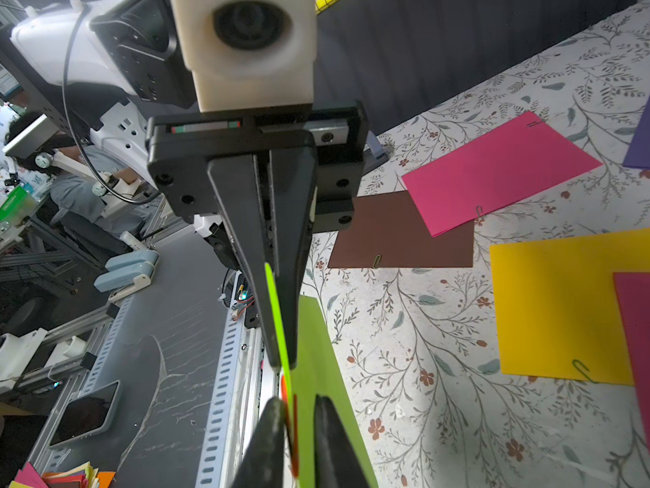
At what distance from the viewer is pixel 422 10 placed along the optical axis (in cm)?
57.6

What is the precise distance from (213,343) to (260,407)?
162 millimetres

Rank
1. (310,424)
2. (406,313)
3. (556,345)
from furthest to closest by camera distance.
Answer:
(406,313) > (556,345) > (310,424)

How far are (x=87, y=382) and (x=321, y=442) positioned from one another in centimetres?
77.5

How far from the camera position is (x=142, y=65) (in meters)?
0.225

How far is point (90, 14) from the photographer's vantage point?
0.783 feet

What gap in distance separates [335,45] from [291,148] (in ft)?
1.887

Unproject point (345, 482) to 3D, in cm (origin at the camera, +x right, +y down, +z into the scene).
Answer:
(0.4, 4.5, 6.4)

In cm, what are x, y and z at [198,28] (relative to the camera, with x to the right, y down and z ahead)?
(-3.1, -4.9, 7.2)

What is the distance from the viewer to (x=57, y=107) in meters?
0.337

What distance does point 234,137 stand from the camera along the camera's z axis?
13.0 cm

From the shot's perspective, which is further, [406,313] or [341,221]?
[406,313]

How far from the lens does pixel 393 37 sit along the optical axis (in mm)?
601

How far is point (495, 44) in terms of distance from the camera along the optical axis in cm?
62.0

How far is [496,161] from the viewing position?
479mm

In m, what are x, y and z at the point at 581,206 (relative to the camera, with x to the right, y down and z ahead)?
(0.294, -0.041, 0.382)

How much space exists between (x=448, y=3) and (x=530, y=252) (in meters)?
0.458

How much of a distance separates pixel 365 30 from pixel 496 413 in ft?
1.978

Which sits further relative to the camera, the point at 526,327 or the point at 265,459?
the point at 526,327

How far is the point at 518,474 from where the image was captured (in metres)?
0.270

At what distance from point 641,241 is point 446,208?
198mm

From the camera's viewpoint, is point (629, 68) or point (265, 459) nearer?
point (265, 459)

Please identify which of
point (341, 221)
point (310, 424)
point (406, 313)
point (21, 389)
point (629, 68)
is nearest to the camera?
point (310, 424)
